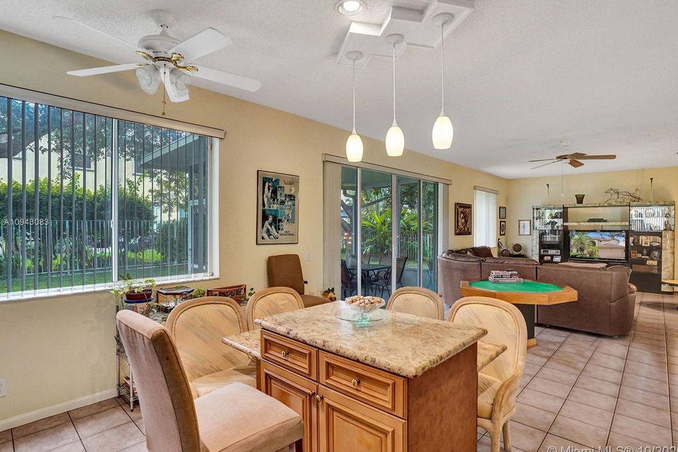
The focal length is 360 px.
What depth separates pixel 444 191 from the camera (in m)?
6.97

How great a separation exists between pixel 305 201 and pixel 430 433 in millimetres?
3173

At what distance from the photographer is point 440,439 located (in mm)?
1509

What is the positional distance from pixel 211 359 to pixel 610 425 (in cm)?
279

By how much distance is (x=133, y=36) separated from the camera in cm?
243

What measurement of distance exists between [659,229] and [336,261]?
705 centimetres

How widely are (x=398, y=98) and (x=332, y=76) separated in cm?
82

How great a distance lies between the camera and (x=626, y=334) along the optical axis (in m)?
4.64

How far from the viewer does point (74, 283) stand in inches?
109

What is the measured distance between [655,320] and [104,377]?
705cm

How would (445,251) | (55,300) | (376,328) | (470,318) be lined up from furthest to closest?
(445,251) > (55,300) > (470,318) > (376,328)

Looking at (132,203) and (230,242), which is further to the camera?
(230,242)

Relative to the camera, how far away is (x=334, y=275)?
465 centimetres

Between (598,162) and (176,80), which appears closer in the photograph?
(176,80)

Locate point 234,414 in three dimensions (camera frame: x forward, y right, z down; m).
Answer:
(1.56, -0.45, 0.81)

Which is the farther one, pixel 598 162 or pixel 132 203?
pixel 598 162

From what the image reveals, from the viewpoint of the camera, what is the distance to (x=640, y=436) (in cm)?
246

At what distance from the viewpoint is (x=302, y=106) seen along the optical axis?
3.90 metres

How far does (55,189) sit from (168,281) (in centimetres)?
112

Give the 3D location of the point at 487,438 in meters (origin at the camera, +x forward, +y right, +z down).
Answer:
(2.45, 0.99, 1.42)

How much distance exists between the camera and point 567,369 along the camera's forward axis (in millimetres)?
3607

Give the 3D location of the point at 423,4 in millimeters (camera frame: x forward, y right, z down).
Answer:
(2062, 484, -1261)

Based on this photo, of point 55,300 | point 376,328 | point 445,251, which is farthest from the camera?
point 445,251
